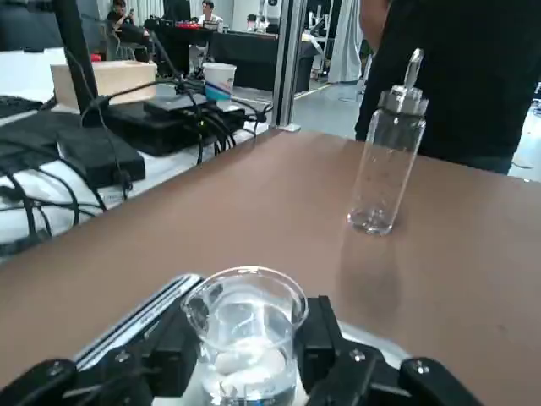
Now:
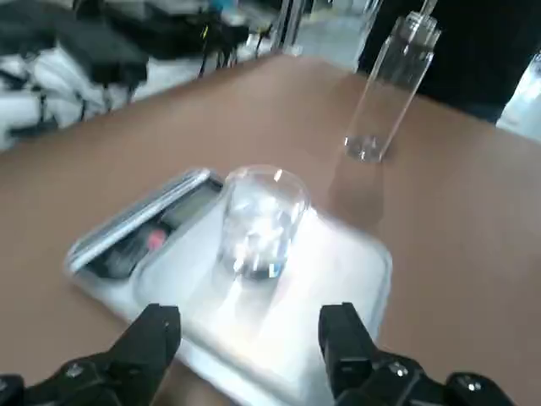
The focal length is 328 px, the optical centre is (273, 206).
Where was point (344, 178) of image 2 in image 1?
[352, 259]
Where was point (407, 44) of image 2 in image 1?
[397, 114]
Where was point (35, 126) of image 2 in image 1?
[27, 238]
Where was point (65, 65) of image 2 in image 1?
[64, 171]
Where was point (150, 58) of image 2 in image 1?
[149, 153]
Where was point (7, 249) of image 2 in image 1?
out of view
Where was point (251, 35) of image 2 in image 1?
[248, 117]
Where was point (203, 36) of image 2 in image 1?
[199, 128]
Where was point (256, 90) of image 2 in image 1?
[254, 172]
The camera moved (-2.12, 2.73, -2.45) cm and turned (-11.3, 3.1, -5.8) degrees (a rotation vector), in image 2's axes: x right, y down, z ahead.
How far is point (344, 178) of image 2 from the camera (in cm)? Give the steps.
In image 1: (352, 259)
Lens distortion: small
With the camera's turn undone = (352, 259) rotated by (11.3, -3.1, 5.8) degrees = (330, 200)
Shift in y = 200 − 178 = 22 px
Pixels from centre = 200 − 206 = -6 px
Depth = (focal length × move down − pixels from centre × move ahead) / shift = (328 × 2.73 − (-6) × (-2.45)) / 22 = (895.44 − 14.7) / 22 = 880.74 / 22 = 40.0 cm
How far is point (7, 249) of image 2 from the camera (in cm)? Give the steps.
In image 1: out of view, so can't triangulate
Depth by eye ≈ 23.1 cm
